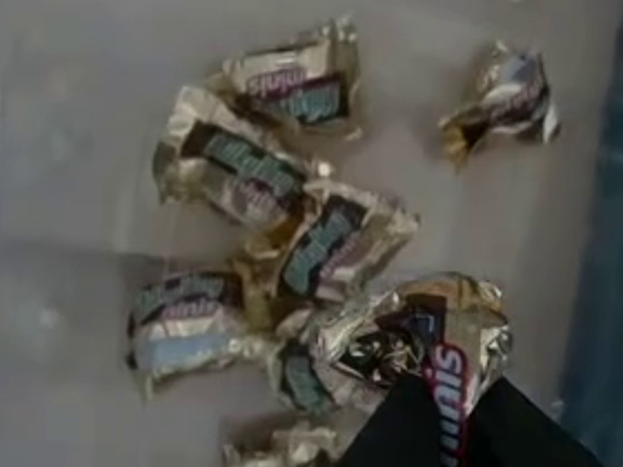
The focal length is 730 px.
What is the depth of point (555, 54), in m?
0.247
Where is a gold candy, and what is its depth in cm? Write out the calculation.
Location: (506, 112)
Edges: (457, 110), (547, 86)
Size in pixels = √((547 - 457)² + (110 - 86)²) = 93 px
Real size ≈ 3.0 cm
Distance from the camera = focal length · real size / size in pixels = 730 · 3.0 / 93 = 23.5 cm
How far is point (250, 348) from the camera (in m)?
0.227
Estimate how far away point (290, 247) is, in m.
0.229
